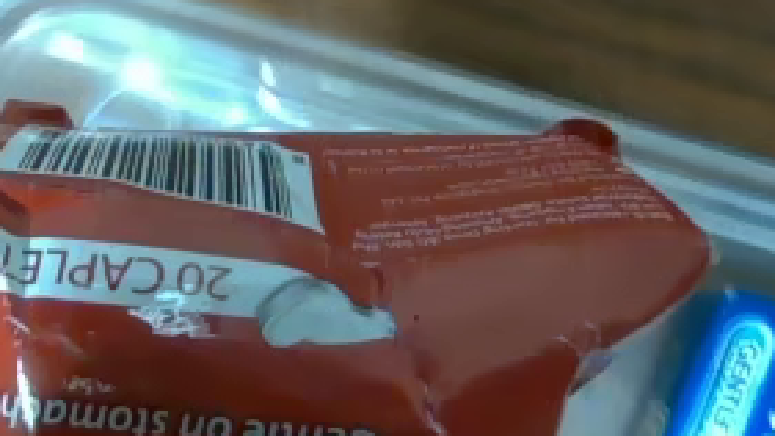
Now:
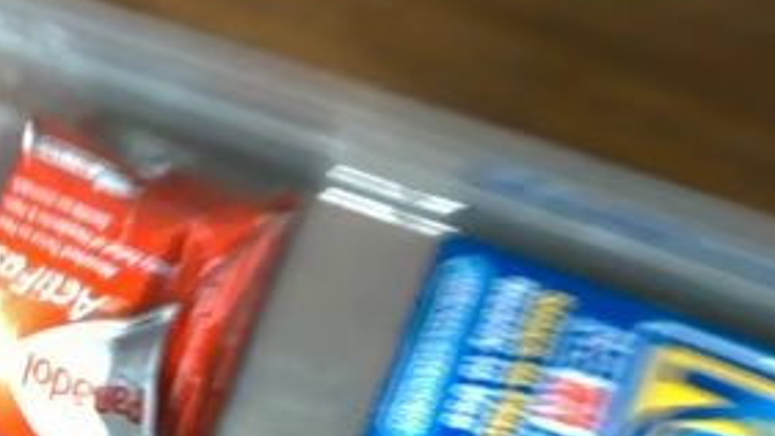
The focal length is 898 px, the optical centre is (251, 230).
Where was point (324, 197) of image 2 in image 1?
hidden
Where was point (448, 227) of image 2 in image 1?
hidden
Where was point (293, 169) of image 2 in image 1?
hidden
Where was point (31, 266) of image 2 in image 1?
hidden
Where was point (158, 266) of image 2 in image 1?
hidden
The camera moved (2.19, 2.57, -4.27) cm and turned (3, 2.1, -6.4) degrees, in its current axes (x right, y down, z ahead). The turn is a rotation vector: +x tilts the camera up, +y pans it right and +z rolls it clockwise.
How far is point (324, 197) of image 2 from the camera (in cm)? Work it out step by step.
In image 1: hidden, so can't triangulate
Estimated depth ≈ 24.9 cm
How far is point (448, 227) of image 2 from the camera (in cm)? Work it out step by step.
In image 1: hidden, so can't triangulate
Estimated depth ≈ 24.1 cm
